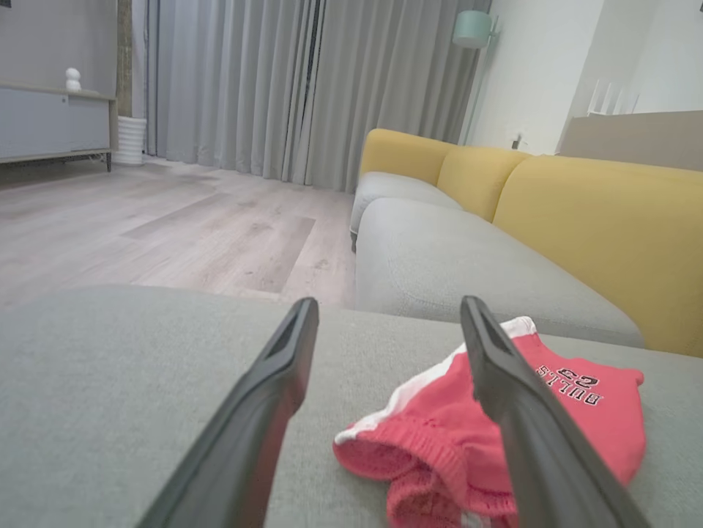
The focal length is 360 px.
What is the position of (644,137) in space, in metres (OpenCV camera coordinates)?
(1.055, -0.461, 1.193)

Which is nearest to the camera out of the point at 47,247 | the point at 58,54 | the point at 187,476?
the point at 187,476

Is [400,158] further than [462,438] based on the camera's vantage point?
Yes

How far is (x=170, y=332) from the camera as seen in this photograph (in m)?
0.351

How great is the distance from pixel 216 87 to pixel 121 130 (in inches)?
39.53

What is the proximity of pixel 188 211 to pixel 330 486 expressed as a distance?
6.906 ft

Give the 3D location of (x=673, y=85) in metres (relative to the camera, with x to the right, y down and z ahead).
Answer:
(1.369, -0.769, 1.384)

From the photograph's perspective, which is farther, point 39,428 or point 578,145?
point 578,145

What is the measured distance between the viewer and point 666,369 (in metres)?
0.427

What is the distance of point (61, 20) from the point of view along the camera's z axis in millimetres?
2346

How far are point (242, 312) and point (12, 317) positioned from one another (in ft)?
0.687

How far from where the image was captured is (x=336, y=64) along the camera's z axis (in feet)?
11.031

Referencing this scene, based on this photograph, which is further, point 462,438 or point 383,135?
point 383,135

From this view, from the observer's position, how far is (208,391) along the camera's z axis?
276mm

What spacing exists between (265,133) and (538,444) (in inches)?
149.32

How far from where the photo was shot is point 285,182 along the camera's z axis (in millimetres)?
3536

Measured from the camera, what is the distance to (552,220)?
45.80 inches

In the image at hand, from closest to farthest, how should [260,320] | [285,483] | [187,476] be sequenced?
[187,476], [285,483], [260,320]

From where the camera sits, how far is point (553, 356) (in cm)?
37.3

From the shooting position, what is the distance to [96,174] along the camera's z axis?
2527 mm

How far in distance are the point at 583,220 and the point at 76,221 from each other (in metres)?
1.971

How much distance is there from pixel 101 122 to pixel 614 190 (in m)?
2.856

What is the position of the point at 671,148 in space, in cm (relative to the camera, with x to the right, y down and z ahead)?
(105.1, -38.4, 106.9)
